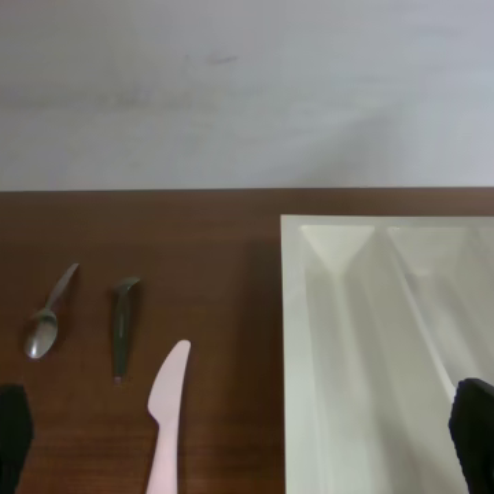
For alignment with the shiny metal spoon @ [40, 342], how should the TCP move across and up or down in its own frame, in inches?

6.3 left, 5.9 down

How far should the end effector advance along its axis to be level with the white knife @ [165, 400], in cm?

15.7

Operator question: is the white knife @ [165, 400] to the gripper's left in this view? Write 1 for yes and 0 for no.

1

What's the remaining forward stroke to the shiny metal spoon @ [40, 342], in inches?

8.3

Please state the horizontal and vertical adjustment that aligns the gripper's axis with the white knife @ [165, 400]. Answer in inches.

2.1 left, 6.1 down

